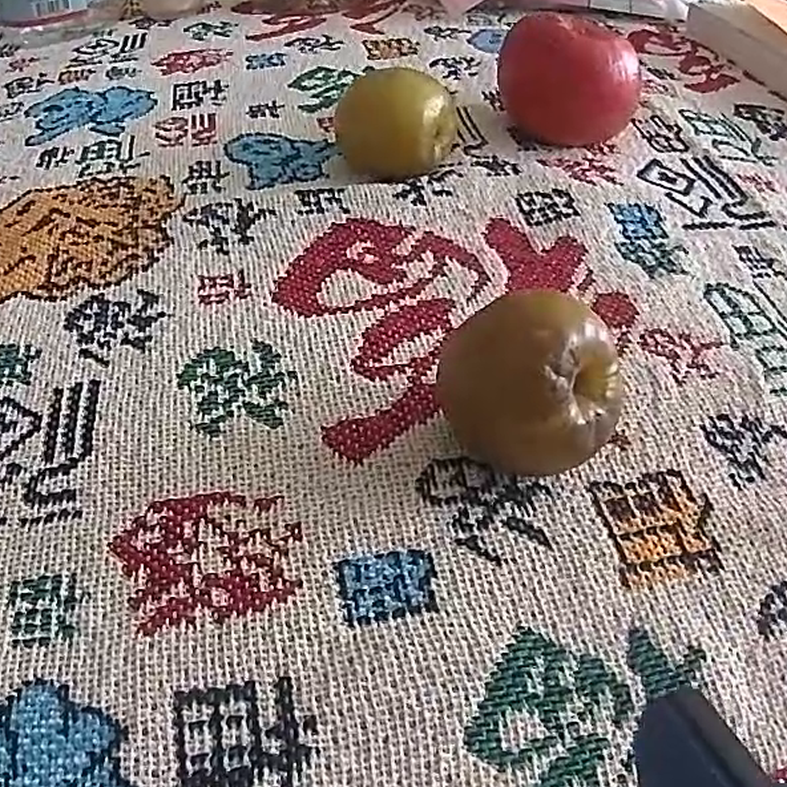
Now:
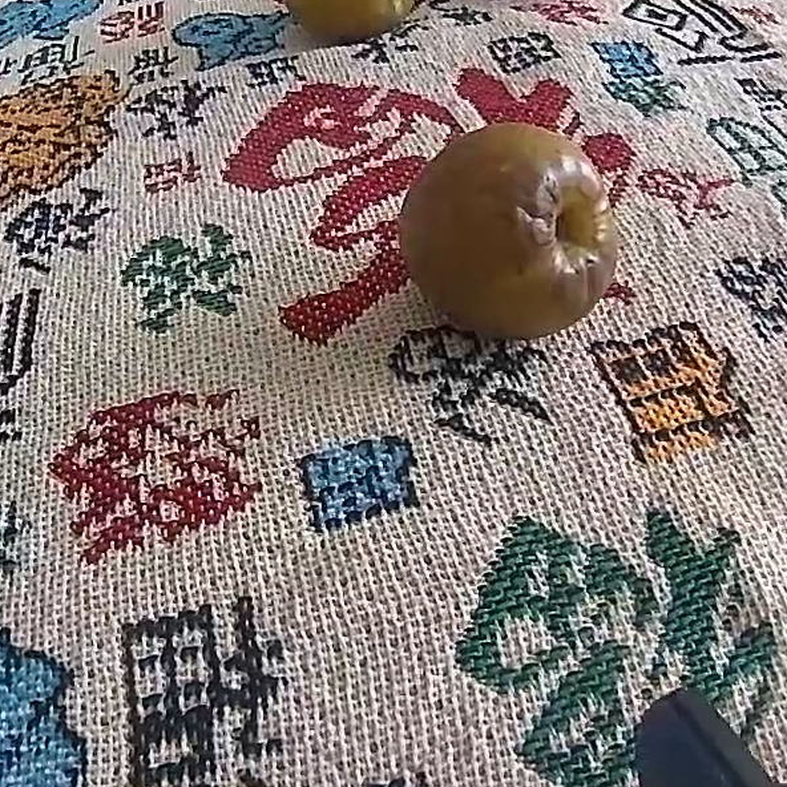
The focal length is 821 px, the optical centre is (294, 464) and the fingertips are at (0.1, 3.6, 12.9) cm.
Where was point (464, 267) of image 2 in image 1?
[493, 413]
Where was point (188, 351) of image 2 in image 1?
[238, 457]
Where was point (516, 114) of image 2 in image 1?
[536, 268]
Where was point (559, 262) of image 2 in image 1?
[573, 414]
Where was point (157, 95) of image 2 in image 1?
[211, 209]
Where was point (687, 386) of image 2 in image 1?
[669, 525]
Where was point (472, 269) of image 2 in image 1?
[499, 415]
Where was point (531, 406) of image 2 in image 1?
[536, 533]
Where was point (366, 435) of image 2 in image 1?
[394, 547]
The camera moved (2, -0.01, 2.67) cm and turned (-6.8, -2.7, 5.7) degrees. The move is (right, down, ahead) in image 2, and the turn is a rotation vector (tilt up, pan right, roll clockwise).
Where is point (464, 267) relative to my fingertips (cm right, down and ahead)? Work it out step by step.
In image 1: (493, 413)
Lens distortion: small
Without the rotation = (493, 413) rotated by (6.8, 2.7, -5.7) degrees = (527, 291)
Disparity in x = 527 - 464 = 63 px
Pixels from centre = 527 - 294 = 233 px
Depth = (focal length × move right - pixels from centre × move ahead) / disparity = (821 × 2 - 233 × 2.67) / 63 = (1642 - 622.11) / 63 = 1019.89 / 63 = 16.2 cm
Right of the camera ≈ 3.5 cm
Down from the camera ≈ -4.0 cm
Offset = (right, down, depth) - fingertips = (3.5, -4.0, 16.2) - (0.1, 3.6, 12.9) = (3.4, -7.6, 3.3) cm
Between the fingers? no
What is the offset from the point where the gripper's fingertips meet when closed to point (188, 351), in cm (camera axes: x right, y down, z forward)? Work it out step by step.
In image 1: (238, 457)
Lens distortion: small
Without the rotation = (238, 457) rotated by (6.8, 2.7, -5.7) degrees = (271, 363)
Disparity in x = 271 - 188 = 83 px
Pixels from centre = 271 - 294 = -23 px
Depth = (focal length × move right - pixels from centre × move ahead) / disparity = (821 × 2 - (-23) × 2.67) / 83 = (1642 - (-61.41)) / 83 = 1703.41 / 83 = 20.5 cm
Right of the camera = (x - centre x) × depth / focal length = (188 - 294) × 20.5 / 821 = -2.6 cm
Down from the camera = (y - centre y) × depth / focal length = (351 - 464) × 20.5 / 821 = -2.8 cm
Offset = (right, down, depth) - fingertips = (-2.6, -2.8, 20.5) - (0.1, 3.6, 12.9) = (-2.7, -6.4, 7.6) cm
Between the fingers? no
